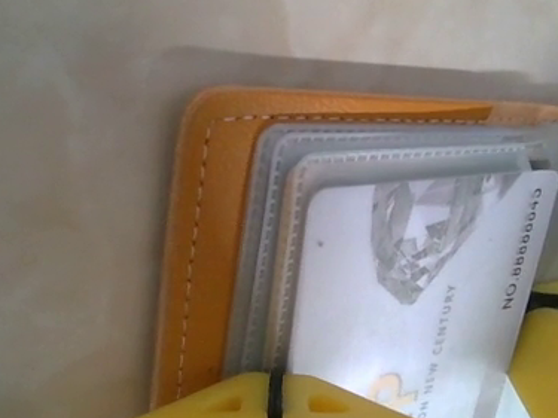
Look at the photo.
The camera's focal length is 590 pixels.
**Would you say the spot at (307, 328) lies more than 200 mm from where the camera is?**
No

**distance camera the pale credit card @ (423, 274)
No need to be exact.**
Approximately 101 mm

**I need the actual distance from the spot at (421, 137) to the pale credit card @ (423, 274), not the on-screen one. No need to be exact.**
Approximately 24 mm

**Compute the norm of the vector from the spot at (88, 220) to the spot at (112, 335). No need to be exact.**
Approximately 19 mm

**Estimate the distance between the camera and the spot at (421, 137). No need to be exact.**
Approximately 93 mm

**What is the true 3D distance from the spot at (307, 328) to the spot at (357, 267)? No need to be exact.**
Approximately 12 mm

